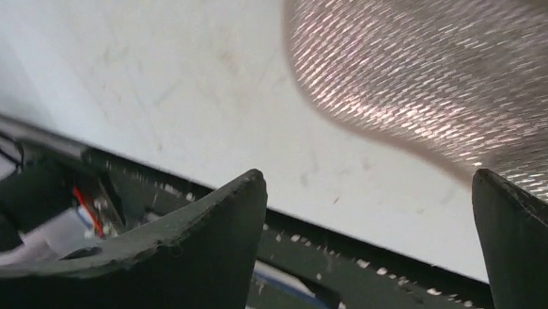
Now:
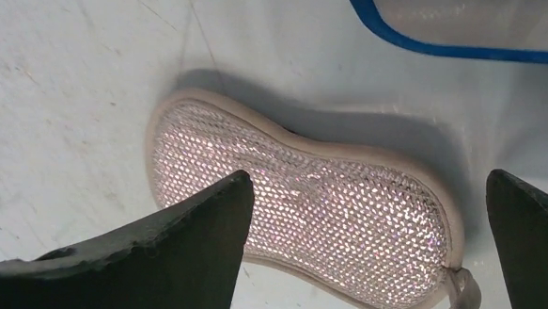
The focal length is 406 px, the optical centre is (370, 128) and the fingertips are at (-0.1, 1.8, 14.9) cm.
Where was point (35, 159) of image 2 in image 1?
[148, 6]
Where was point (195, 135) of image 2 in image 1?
out of view
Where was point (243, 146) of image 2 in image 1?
out of view
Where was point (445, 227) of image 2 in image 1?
out of view
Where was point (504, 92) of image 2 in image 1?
out of view
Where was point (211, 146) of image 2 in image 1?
out of view
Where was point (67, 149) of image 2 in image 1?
out of view
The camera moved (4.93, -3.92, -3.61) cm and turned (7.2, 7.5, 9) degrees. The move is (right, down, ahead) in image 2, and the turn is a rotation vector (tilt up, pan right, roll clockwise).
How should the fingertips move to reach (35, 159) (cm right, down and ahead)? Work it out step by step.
Same point in image 1: (148, 6)
Lens distortion: small
Without the rotation = (148, 6) rotated by (-7.2, -7.5, -9) degrees = (66, 94)
Shift in y = 94 - 159 = -65 px
Pixels from centre = 94 - 128 = -34 px
Depth = (focal length * move down - pixels from centre * move ahead) / shift = (406 * (-3.92) - (-34) * (-3.61)) / (-65) = (-1591.52 - 122.74) / (-65) = -1714.26 / (-65) = 26.4 cm
Right of the camera ~ -22.1 cm
Down from the camera ~ 2.0 cm
Offset = (right, down, depth) - fingertips = (-22.1, 2.0, 26.4) - (-0.1, 1.8, 14.9) = (-22.0, 0.2, 11.5) cm
If I closed now, would that point be between the fingertips? no
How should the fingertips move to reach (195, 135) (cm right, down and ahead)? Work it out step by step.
Same point in image 1: out of view, so can't triangulate
Depth by eye ~ 18.7 cm
Right of the camera = (x - centre x) * depth / focal length = (195 - 370) * 18.7 / 406 = -8.1 cm
Down from the camera = (y - centre y) * depth / focal length = (135 - 128) * 18.7 / 406 = 0.3 cm
Offset = (right, down, depth) - fingertips = (-8.1, 0.3, 18.7) - (-0.1, 1.8, 14.9) = (-8.0, -1.5, 3.8) cm
If I closed now, would that point be between the fingertips? no
